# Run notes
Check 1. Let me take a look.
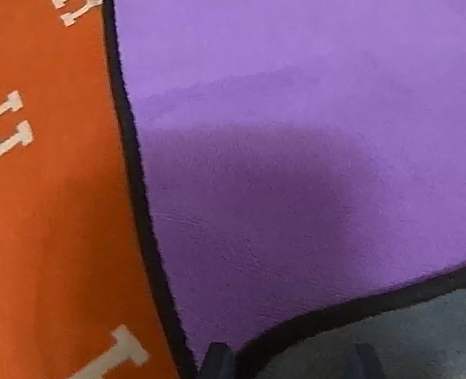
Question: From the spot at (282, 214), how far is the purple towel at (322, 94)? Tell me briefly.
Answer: Best guess: 70 millimeters.

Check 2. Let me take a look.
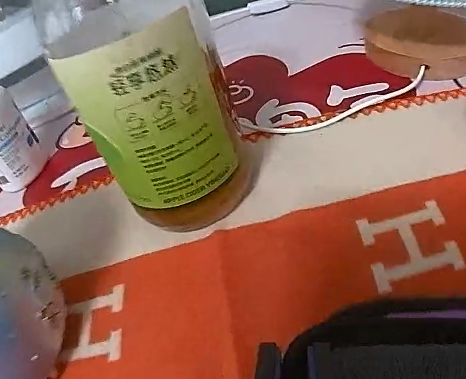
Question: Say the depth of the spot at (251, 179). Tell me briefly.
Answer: Around 241 millimeters.

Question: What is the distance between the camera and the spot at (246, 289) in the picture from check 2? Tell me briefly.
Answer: It's 190 millimeters away.

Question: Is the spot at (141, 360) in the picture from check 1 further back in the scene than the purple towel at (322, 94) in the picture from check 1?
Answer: Nope

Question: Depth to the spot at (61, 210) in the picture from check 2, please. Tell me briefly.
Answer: Somewhere near 272 millimeters.

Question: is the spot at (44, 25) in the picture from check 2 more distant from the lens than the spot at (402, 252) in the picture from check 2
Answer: Nope

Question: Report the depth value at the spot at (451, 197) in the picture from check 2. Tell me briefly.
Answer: Around 195 millimeters.

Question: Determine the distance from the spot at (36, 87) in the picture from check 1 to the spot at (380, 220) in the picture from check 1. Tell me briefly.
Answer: About 190 millimeters apart.

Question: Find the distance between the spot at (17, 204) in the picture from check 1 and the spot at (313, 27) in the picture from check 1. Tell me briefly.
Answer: The distance is about 181 millimeters.

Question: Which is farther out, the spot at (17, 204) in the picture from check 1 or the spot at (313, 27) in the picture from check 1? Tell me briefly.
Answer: The spot at (313, 27) in the picture from check 1 is farther.

